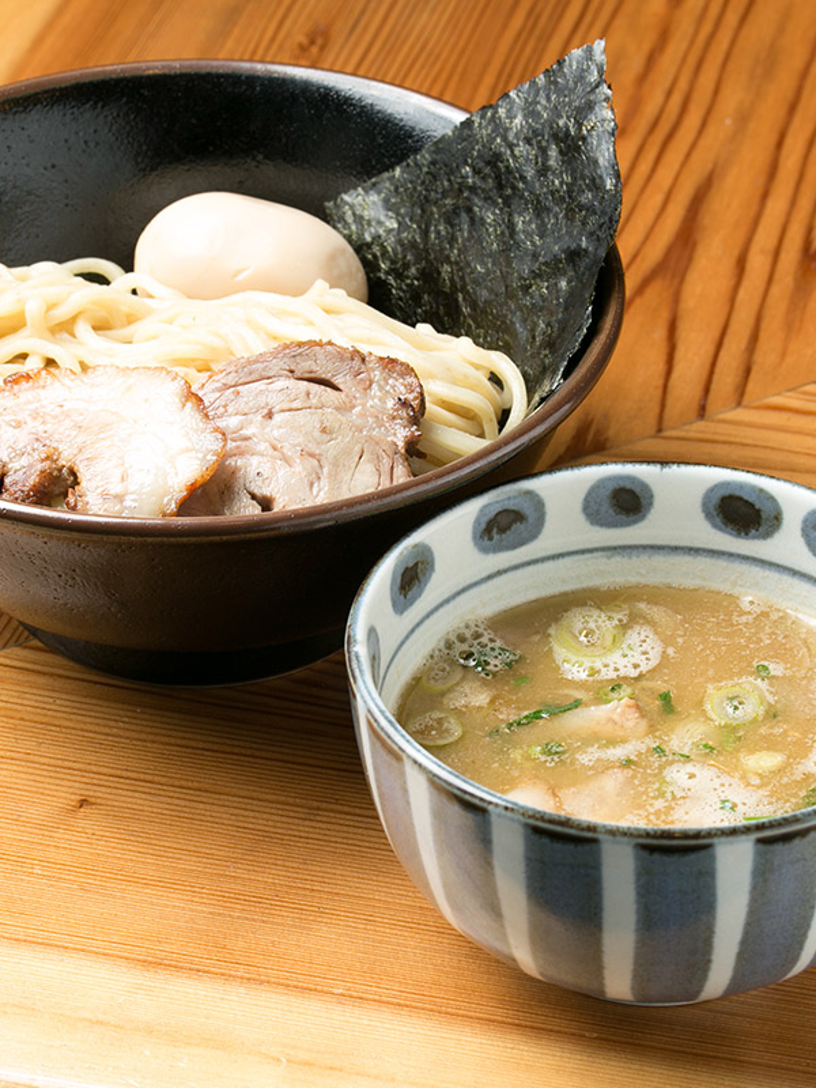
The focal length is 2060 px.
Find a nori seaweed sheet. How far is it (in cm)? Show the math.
Location: (501, 221)
Endpoints: (414, 324), (604, 49)
Size in pixels = √((604 - 414)² + (324 - 49)²) = 334 px
True size ≈ 8.6 cm
Depth = focal length × true size / size in pixels = 2060 × 8.6 / 334 = 53.0 cm
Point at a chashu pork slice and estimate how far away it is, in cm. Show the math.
Location: (308, 427)
Endpoints: (180, 512), (422, 392)
Size in pixels = √((422 - 180)² + (512 - 392)²) = 270 px
True size ≈ 6.1 cm
Depth = focal length × true size / size in pixels = 2060 × 6.1 / 270 = 46.5 cm
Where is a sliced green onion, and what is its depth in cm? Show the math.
Location: (586, 633)
Endpoints: (551, 633), (622, 633)
Size in pixels = 622 - 551 = 71 px
True size ≈ 1.4 cm
Depth = focal length × true size / size in pixels = 2060 × 1.4 / 71 = 40.6 cm
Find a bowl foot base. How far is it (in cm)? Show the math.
Location: (195, 660)
Endpoints: (23, 624), (333, 652)
Size in pixels = √((333 - 23)² + (652 - 624)²) = 311 px
True size ≈ 7.0 cm
Depth = focal length × true size / size in pixels = 2060 × 7.0 / 311 = 46.4 cm
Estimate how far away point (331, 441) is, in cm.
46.3
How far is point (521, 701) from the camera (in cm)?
40.2
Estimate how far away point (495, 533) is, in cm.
41.7
